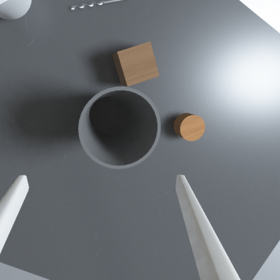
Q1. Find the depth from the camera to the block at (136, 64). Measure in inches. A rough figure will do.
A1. 11

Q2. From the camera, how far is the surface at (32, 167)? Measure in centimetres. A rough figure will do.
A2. 30

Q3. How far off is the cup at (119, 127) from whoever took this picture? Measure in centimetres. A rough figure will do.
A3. 31

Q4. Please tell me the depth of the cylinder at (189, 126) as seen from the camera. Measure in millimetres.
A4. 316

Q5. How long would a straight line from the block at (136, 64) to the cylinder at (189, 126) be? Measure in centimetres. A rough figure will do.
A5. 10

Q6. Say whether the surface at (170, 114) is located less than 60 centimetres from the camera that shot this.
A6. Yep

